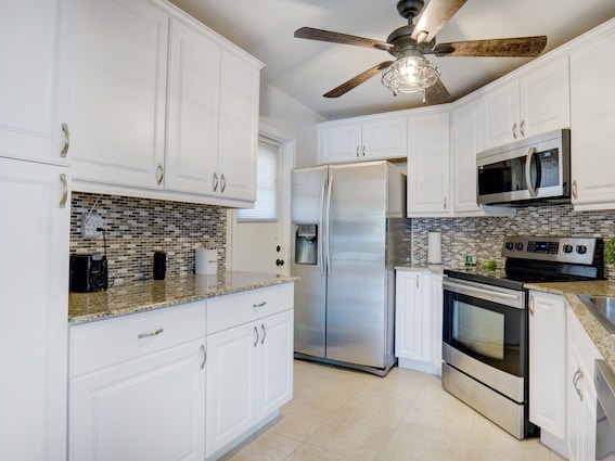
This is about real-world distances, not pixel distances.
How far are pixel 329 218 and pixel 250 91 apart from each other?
1236 mm

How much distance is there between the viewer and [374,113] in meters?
3.63

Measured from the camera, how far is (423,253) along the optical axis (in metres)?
3.43

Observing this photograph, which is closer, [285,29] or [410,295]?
[285,29]

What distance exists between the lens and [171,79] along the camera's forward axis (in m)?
1.84

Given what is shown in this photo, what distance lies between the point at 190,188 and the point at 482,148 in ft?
7.12

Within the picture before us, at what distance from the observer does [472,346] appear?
2.42 m

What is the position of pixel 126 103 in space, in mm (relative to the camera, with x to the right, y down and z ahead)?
(-827, -580, 1655)

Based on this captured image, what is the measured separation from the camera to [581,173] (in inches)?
79.1

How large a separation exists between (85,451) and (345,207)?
2.31 metres

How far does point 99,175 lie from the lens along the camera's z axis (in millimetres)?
1564

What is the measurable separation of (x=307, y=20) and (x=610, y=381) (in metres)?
2.20

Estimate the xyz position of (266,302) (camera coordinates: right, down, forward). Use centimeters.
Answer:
(-23, 41, 205)

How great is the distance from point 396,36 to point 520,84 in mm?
1195

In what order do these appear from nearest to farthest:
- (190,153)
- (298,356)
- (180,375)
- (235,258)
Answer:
(180,375), (190,153), (235,258), (298,356)

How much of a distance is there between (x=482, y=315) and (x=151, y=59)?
2.45 m

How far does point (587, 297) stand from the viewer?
1.56 meters

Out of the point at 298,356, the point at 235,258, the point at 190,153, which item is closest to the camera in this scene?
the point at 190,153

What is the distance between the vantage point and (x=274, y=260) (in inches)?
130

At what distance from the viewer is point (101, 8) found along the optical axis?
5.11 feet

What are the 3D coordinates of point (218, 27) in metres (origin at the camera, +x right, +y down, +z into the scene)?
(-0.56, -1.28, 2.25)

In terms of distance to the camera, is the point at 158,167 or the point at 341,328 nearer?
the point at 158,167

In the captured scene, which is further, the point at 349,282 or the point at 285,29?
the point at 349,282
